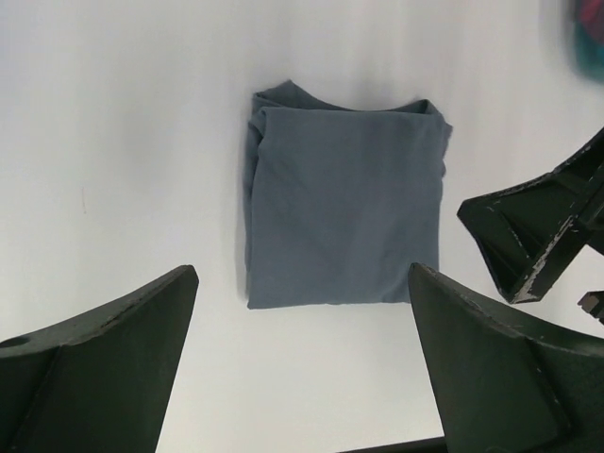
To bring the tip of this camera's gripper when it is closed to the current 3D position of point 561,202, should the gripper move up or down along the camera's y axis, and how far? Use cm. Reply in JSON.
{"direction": "up", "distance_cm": 2.9}

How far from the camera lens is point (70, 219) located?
0.353m

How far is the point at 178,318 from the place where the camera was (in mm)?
129

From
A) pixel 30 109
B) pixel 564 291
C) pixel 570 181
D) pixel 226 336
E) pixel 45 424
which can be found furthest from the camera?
pixel 564 291

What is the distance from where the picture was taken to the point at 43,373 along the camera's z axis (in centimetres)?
6.3

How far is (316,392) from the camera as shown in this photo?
0.444 m

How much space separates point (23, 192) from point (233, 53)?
240 mm

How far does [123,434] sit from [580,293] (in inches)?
24.97

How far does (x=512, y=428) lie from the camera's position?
76mm

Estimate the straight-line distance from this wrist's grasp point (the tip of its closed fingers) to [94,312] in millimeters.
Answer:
75

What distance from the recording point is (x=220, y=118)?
1.238 ft

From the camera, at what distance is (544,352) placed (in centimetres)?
6.5

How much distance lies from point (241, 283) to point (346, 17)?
1.018 ft

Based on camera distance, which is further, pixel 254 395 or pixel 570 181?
pixel 254 395

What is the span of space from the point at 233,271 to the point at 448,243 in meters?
0.267

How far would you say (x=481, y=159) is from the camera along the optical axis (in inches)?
17.97

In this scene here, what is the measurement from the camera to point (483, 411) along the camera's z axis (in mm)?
87

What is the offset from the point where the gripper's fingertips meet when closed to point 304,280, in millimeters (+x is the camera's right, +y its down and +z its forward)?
(5, 38, 235)

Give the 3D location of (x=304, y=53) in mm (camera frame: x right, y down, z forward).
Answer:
(4, -184, 388)

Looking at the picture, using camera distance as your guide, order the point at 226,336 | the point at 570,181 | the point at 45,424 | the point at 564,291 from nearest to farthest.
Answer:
1. the point at 45,424
2. the point at 570,181
3. the point at 226,336
4. the point at 564,291

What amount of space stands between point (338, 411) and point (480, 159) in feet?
1.188

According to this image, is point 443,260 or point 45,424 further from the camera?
point 443,260

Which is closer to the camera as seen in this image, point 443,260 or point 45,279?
point 45,279

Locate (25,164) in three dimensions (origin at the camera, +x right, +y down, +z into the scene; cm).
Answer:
(-25.4, -5.7, 33.7)

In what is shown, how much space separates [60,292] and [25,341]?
33.7 cm

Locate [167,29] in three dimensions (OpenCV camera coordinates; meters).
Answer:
(-0.129, -0.190, 0.352)

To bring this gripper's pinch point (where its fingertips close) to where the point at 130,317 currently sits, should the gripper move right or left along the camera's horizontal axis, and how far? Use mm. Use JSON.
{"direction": "left", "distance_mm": 42}
